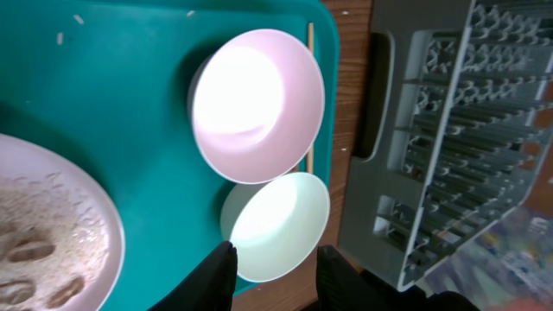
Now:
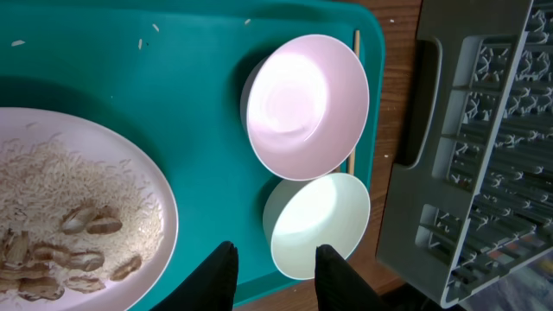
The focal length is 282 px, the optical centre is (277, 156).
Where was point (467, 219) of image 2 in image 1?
[420, 208]
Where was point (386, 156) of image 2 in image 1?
[344, 150]
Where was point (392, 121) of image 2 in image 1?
[349, 114]
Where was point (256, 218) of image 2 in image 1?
[212, 224]
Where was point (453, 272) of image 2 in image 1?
[408, 256]
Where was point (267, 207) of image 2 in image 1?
[223, 213]
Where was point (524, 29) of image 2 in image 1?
[468, 25]
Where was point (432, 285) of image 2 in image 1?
[390, 271]
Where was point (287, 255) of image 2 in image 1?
[247, 258]
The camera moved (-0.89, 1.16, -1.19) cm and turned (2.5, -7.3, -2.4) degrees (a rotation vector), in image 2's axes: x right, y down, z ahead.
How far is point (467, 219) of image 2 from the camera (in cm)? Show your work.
Match in image 1: (420, 208)
Lens distortion: small
Corrected for the turn = (420, 208) rotated by (-2.5, 7.3, 2.4) degrees = (467, 233)
Parallax in y = 233 - 219 = 14 px
Pixels from centre = 233 - 156 = 77 px
Depth = (focal length * move down - pixels from centre * move ahead) / parallax = (282 * 1.16 - 77 * (-1.19)) / 14 = (327.12 - (-91.63)) / 14 = 418.75 / 14 = 29.9 cm
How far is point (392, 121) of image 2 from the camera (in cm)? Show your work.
Match in image 1: (349, 114)
Lens distortion: small
Corrected for the turn = (349, 114) rotated by (-2.5, 7.3, 2.4) degrees = (390, 129)
Parallax in y = 129 - 121 = 8 px, too small to triangulate
Estimated depth: about 35.1 cm
